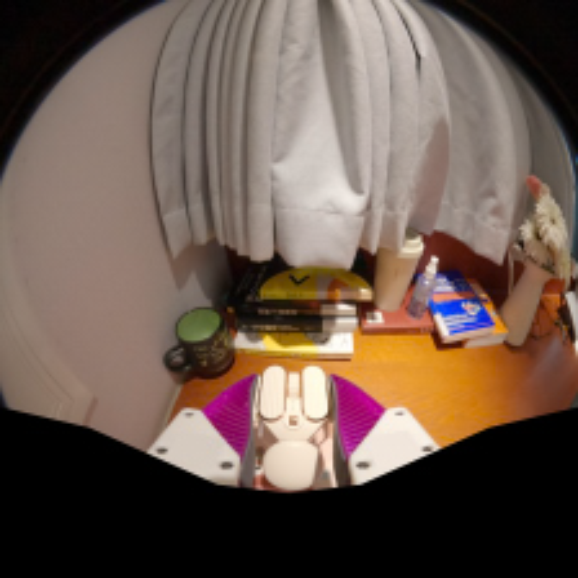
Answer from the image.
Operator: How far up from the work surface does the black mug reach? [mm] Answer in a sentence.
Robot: As it sits, the black mug is 99 millimetres tall.
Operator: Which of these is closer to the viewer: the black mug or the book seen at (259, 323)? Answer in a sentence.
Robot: Between the black mug and the book seen at (259, 323), the one more in the foreground is the black mug.
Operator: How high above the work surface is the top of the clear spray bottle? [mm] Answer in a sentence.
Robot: The top of the clear spray bottle is 148 millimetres above the work surface.
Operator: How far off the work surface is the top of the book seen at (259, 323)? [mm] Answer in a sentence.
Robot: Measured up from the work surface, the highest point of the book seen at (259, 323) is at 54 millimetres.
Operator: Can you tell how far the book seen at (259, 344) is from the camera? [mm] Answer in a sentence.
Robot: Measured from the camera, the book seen at (259, 344) is 397 millimetres away.
